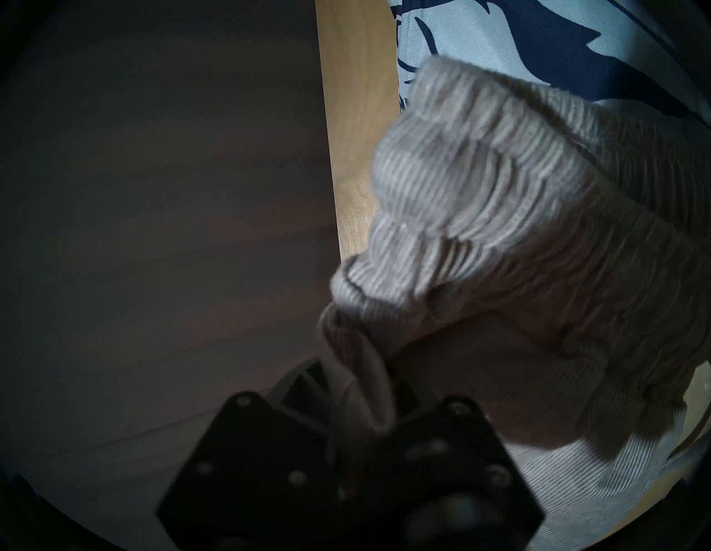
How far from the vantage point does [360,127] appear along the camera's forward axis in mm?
240

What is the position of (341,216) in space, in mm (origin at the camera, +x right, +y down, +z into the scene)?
(-12, -64, 303)

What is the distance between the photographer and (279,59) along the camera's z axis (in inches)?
26.21

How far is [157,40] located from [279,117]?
37.0 centimetres

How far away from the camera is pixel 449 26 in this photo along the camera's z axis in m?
0.106

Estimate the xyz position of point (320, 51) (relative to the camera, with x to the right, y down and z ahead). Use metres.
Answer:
(-0.033, -0.237, 0.260)

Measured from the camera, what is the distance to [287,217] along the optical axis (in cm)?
77.7

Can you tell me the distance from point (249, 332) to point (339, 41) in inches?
28.92

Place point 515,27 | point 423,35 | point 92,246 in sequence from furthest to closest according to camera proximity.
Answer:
point 92,246 > point 423,35 > point 515,27

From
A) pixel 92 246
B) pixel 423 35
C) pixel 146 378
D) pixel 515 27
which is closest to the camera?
pixel 515 27

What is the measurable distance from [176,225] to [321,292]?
17.93 inches

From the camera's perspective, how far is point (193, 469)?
0.169 ft

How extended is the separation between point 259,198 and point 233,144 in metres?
0.149

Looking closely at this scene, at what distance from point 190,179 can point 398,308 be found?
0.708 meters

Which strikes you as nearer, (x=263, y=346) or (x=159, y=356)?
(x=159, y=356)

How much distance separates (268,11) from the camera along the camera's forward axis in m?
0.614

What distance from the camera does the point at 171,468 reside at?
0.707 m

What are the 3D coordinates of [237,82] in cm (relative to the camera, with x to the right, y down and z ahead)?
(-29.2, -48.8, 62.4)

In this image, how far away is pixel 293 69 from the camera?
692mm

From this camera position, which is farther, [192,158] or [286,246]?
[286,246]

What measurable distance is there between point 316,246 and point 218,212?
0.973ft

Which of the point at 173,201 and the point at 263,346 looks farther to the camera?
the point at 263,346

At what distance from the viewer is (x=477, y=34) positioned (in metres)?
0.099
